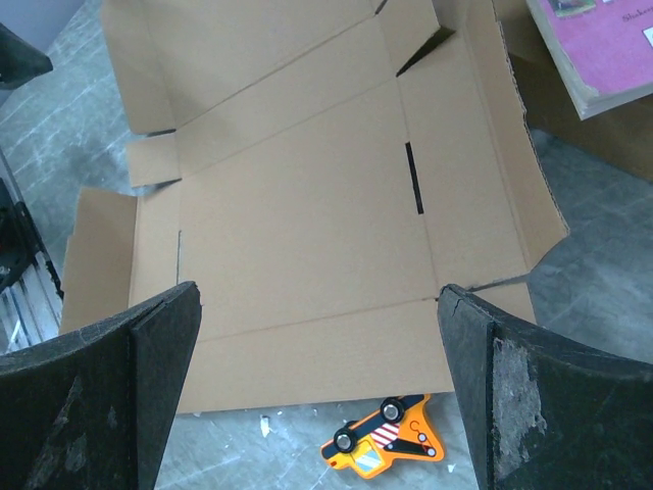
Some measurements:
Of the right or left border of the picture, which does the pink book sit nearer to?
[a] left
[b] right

b

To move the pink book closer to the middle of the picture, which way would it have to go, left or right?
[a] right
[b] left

b

